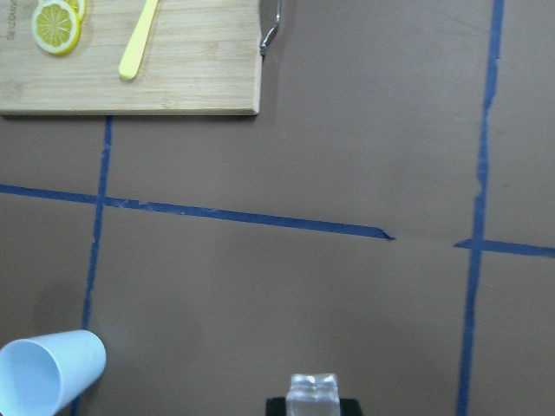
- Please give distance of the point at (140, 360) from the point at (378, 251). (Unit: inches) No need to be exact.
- 11 inches
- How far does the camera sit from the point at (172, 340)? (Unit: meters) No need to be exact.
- 0.43 meters
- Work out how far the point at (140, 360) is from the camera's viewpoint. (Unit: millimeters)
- 431 millimeters
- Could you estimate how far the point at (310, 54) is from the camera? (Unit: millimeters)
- 416 millimeters
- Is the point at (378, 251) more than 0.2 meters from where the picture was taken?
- yes
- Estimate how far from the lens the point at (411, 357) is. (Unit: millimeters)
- 378 millimeters
